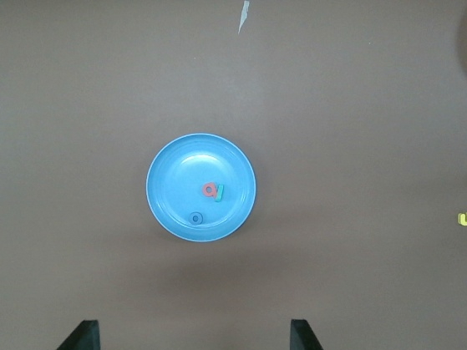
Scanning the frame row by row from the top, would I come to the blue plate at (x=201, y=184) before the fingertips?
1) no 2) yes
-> 2)
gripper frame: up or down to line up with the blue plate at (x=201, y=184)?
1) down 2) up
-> 2)
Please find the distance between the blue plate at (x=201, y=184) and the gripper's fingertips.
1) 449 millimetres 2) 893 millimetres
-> 1)
